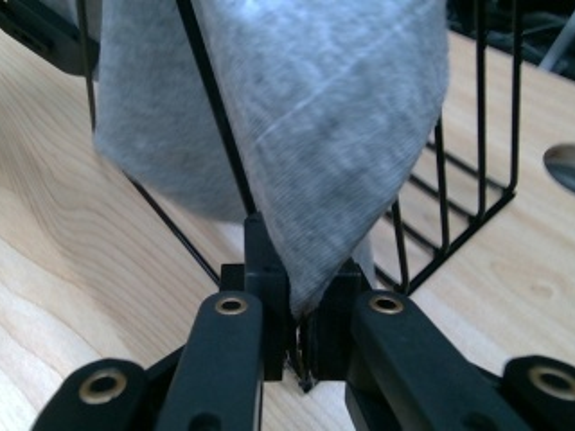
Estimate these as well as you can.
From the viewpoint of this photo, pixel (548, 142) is 259 millimetres away.
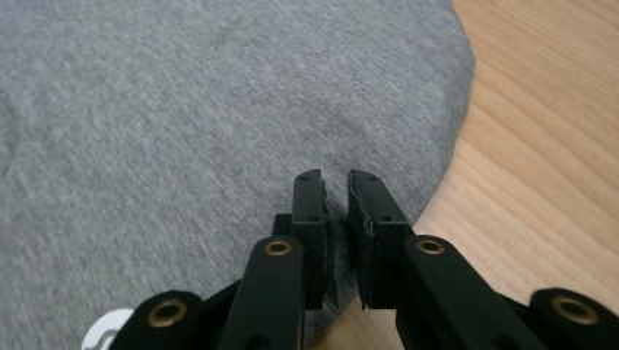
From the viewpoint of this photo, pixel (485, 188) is 121 millimetres away.
